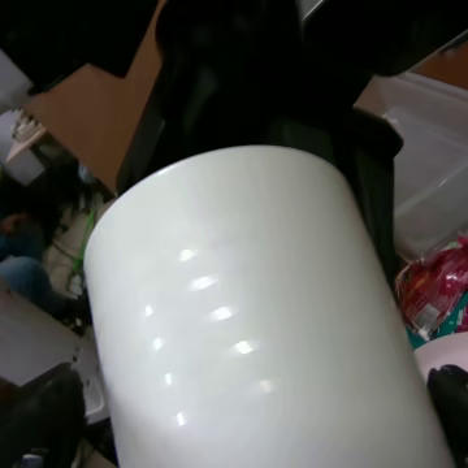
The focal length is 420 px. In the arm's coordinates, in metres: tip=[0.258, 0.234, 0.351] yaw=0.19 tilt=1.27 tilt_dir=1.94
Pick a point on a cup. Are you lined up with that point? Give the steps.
Cup: at (248, 299)
Spot straight below the gripper: (255, 387)
Gap right in the picture ≈ 0.016 m
Gap up in the picture ≈ 0.000 m
Picture right, in the arm's axes = (cos(yaw), sin(yaw)) = (cos(0.19), sin(0.19)) = (0.982, 0.189)
Picture up, in the arm's axes = (-sin(yaw), cos(yaw)) = (-0.189, 0.982)
Move = gap right · picture right + gap up · picture up = 0.016 · (0.982, 0.189) + 0.000 · (-0.189, 0.982) = (0.016, 0.003) m
New position = tip + move = (0.258, 0.234) + (0.016, 0.003) = (0.274, 0.237) m
Length of the move = √(0.016² + 0.003²) = 0.016 m
Lined up (within 0.02 m)? 0.016 < 0.02, so yes
